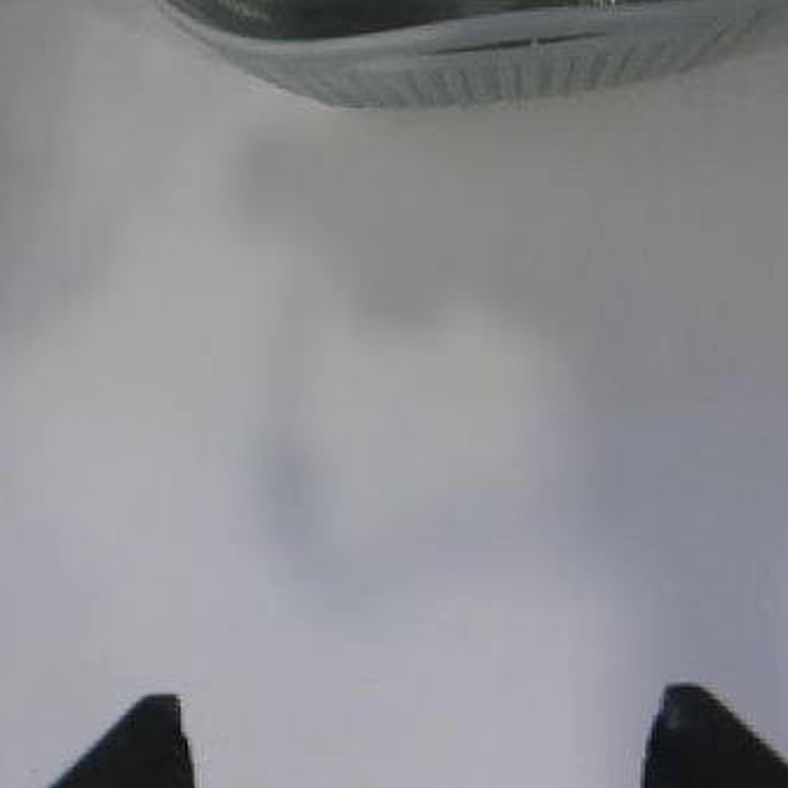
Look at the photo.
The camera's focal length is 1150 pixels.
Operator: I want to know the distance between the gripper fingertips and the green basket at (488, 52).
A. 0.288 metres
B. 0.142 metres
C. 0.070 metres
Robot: B
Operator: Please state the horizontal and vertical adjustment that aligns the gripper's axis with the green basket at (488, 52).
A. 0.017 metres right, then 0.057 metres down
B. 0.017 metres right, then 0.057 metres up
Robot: B
